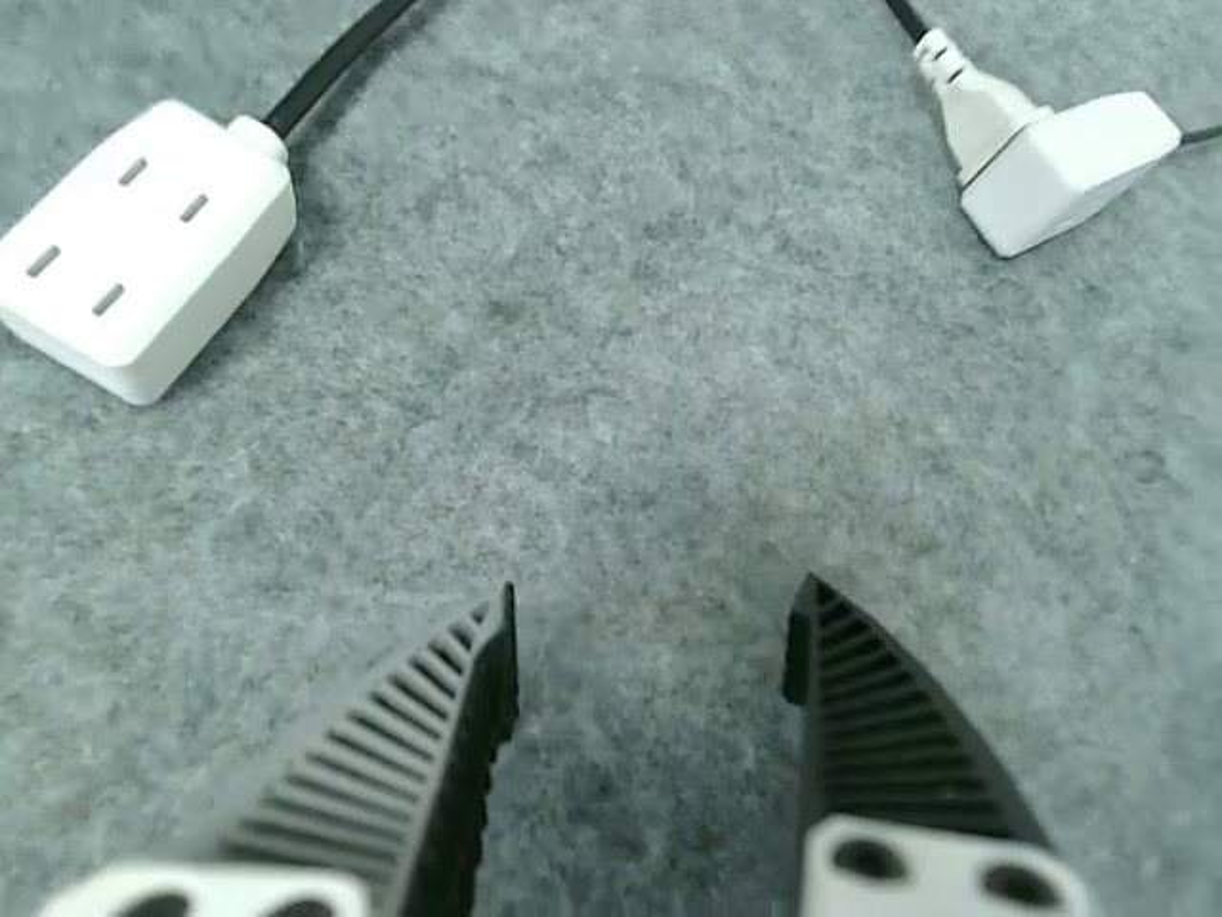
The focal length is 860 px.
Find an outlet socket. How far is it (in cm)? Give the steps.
Position in the image: (140, 251)
Opposite edges: (48, 355), (251, 119)
Apparent size = √((251 - 48)² + (355 - 119)²) = 311 px
True size ≈ 5.1 cm
Distance = focal length × true size / apparent size = 860 × 5.1 / 311 = 14.1 cm
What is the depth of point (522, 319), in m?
0.162
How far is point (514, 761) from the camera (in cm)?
14.2
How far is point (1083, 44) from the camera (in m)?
0.222
